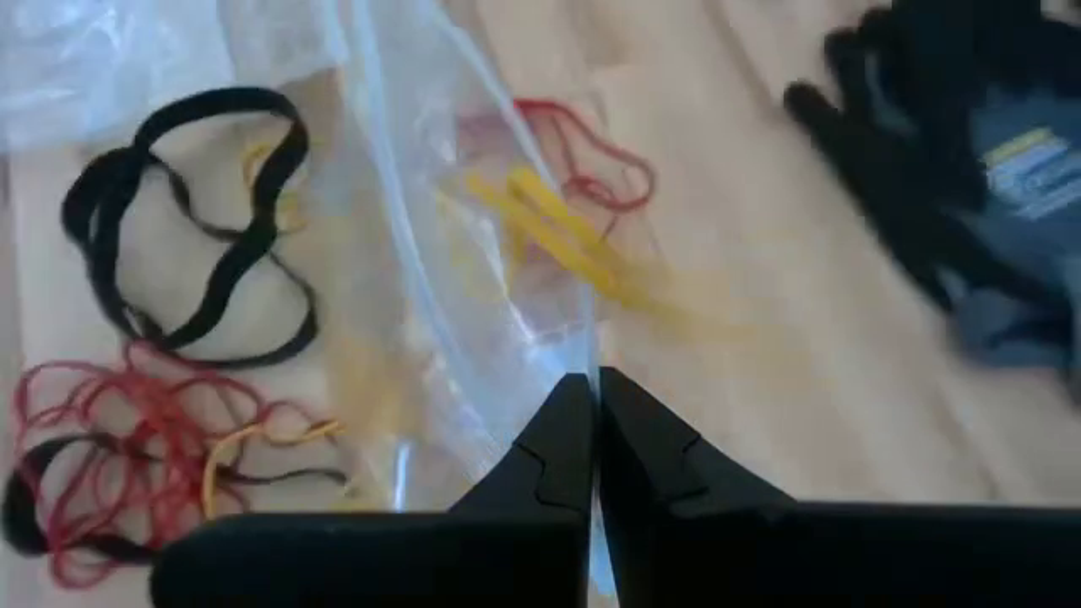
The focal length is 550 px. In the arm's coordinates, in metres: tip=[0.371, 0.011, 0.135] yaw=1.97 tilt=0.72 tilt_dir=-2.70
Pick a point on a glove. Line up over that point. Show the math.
Glove: at (948, 137)
Spot straight below the gripper: (572, 457)
Error right in the image: about 0.187 m
Error up in the image: about 0.149 m
Image right, in the arm's axes = (cos(yaw), sin(yaw)) = (cos(1.97), sin(1.97)) = (-0.389, 0.921)
Image up, in the arm's axes = (-sin(yaw), cos(yaw)) = (-0.921, -0.389)
Move = error right * image right + error up * image up = 0.187 * (-0.389, 0.921) + 0.149 * (-0.921, -0.389) = (-0.210, 0.114) m
Goal = tip + move = (0.371, 0.011) + (-0.210, 0.114) = (0.161, 0.125) m
Distance to move = sqrt((-0.210)^2 + 0.114^2) = 0.239 m
Already lined up (within 0.02 m)? 0.239 >= 0.02, so no
